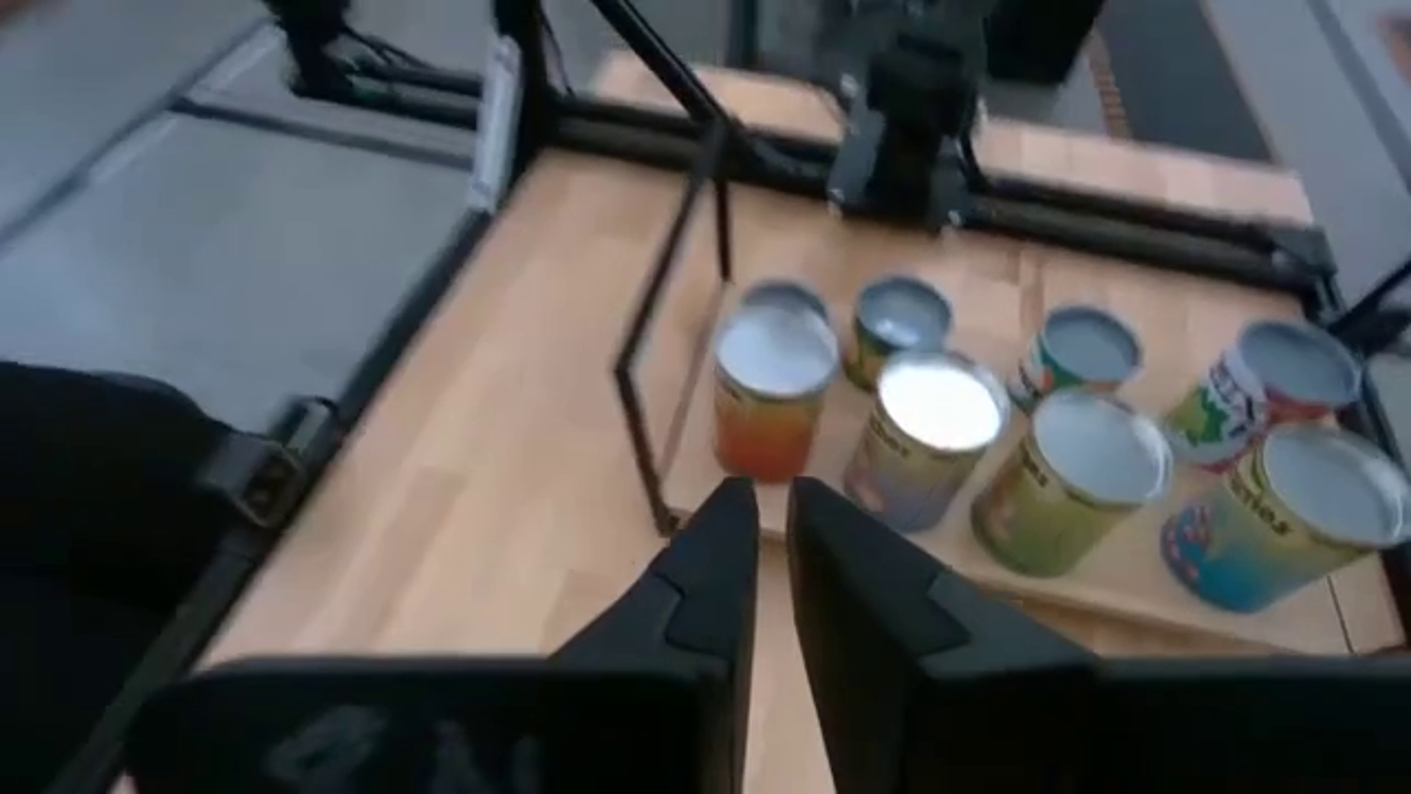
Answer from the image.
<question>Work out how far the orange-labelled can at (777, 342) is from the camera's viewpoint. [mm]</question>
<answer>Its depth is about 389 millimeters.</answer>
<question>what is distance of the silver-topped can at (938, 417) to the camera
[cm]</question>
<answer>That's 36.6 centimeters.</answer>
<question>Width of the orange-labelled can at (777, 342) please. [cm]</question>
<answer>Maybe 5.9 centimeters.</answer>
